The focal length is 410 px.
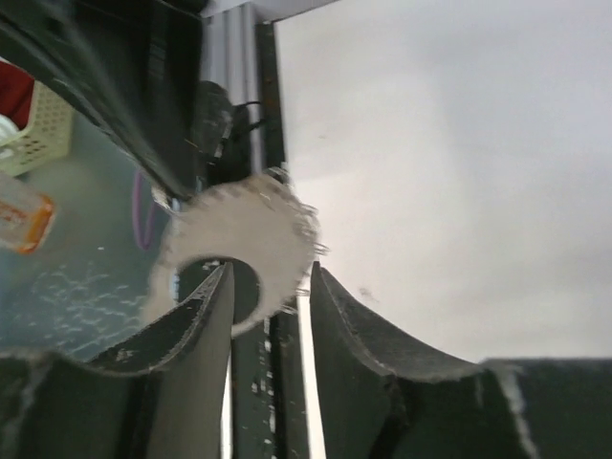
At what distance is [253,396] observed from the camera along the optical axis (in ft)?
1.420

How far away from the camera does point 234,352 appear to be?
0.457 m

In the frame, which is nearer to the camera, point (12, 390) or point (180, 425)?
point (12, 390)

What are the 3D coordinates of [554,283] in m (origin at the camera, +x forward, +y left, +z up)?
(0.400, -0.230, -0.050)

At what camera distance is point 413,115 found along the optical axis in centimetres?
50.6

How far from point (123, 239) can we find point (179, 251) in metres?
0.417

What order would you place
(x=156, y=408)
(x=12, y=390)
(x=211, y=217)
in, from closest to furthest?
(x=12, y=390) → (x=156, y=408) → (x=211, y=217)

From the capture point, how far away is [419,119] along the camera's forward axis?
50.2cm

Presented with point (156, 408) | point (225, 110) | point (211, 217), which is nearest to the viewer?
point (156, 408)

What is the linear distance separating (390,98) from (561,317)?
0.307 meters

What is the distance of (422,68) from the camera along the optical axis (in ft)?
1.732

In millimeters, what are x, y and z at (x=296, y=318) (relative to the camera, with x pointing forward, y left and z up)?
(459, 11, -99)

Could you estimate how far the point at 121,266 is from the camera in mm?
540

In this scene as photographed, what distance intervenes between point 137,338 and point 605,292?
1.410ft

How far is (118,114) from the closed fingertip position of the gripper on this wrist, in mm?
90

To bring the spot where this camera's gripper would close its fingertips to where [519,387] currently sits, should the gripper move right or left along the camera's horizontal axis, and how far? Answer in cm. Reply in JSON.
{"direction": "right", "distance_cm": 3.0}

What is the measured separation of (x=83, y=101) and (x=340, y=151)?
0.381m

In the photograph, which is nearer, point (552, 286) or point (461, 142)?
point (552, 286)

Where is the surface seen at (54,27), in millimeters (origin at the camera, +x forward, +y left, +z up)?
(140, 90, 72)

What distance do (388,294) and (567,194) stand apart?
20.1 centimetres

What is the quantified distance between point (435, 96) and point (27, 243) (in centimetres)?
59.5

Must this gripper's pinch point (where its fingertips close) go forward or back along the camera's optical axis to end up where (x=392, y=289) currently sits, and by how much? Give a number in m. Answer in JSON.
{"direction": "forward", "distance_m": 0.289}

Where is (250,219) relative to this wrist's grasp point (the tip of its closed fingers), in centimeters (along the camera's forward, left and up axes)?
(4.3, 1.3, 2.2)

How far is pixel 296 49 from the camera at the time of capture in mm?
601

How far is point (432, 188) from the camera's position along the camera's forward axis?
1.527ft

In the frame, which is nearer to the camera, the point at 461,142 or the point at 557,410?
the point at 557,410

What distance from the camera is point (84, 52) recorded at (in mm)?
145
